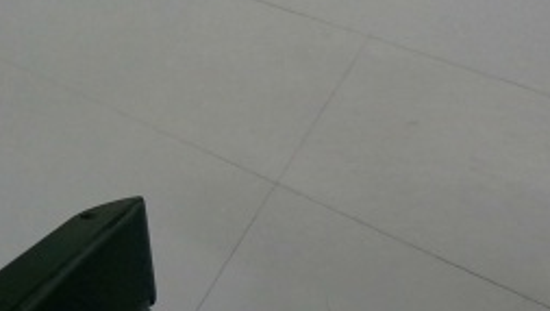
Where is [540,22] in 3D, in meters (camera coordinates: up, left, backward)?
(0.066, -0.131, -0.223)

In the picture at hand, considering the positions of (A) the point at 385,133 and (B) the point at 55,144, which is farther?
(B) the point at 55,144

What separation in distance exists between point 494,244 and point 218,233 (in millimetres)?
115

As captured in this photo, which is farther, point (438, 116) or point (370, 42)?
point (370, 42)

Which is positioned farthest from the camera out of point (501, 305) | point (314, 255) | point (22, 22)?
point (22, 22)

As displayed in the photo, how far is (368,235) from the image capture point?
0.622 ft

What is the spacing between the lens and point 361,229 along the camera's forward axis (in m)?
0.192

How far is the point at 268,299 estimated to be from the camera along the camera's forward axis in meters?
0.186

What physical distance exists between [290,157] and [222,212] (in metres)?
0.039

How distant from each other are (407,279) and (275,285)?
53mm

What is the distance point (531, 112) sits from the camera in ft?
0.659

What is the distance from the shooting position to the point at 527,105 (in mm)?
203

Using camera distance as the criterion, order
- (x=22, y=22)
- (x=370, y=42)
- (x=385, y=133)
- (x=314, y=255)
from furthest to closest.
(x=22, y=22)
(x=370, y=42)
(x=385, y=133)
(x=314, y=255)

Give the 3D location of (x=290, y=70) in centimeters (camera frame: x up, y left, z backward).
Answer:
(4.2, -0.8, -24.1)

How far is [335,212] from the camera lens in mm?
198

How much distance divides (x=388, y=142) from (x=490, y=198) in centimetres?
5.1

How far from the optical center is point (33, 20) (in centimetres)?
29.8

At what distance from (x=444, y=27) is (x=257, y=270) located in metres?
0.151

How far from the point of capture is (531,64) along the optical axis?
0.698 feet

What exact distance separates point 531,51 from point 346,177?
109 mm

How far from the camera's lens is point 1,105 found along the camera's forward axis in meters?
0.270

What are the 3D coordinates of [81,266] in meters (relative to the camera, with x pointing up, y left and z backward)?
(-0.017, 0.028, -0.073)

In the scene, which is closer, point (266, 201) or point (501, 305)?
point (501, 305)
